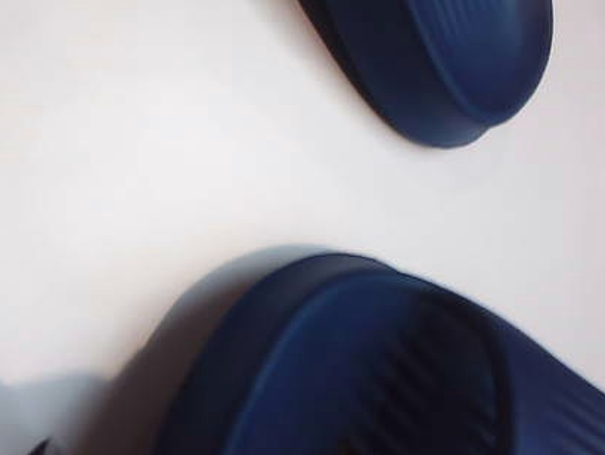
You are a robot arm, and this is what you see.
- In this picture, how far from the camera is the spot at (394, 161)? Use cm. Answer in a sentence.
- In camera coordinates, the spot at (394, 161) has a depth of 21.2 cm.
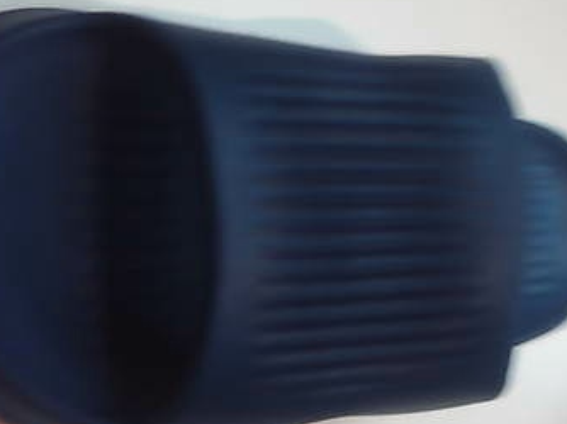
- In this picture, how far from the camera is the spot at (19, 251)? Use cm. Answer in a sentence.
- In camera coordinates, the spot at (19, 251) has a depth of 16.8 cm.
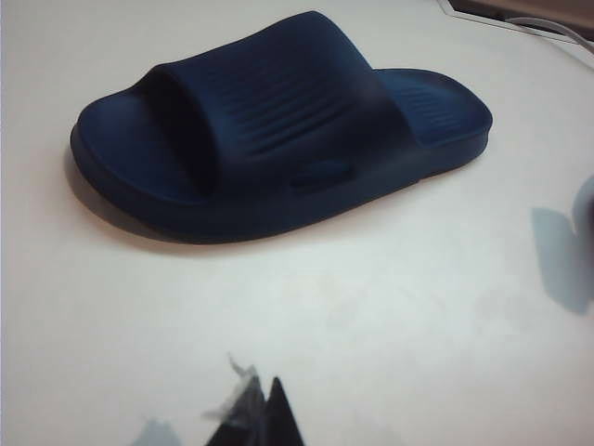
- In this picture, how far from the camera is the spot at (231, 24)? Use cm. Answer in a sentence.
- In camera coordinates, the spot at (231, 24) has a depth of 37.1 cm.
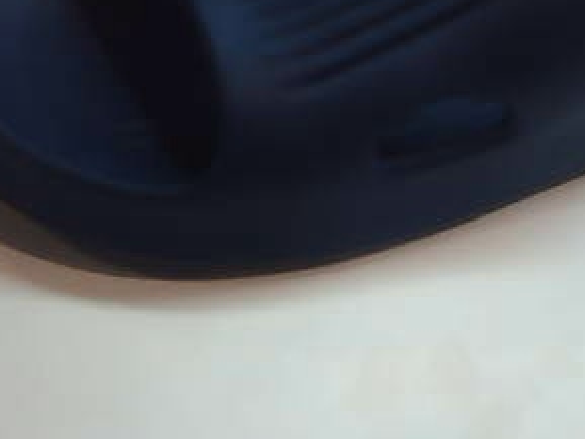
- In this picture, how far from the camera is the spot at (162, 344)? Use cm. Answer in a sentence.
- In camera coordinates, the spot at (162, 344) has a depth of 20.5 cm.
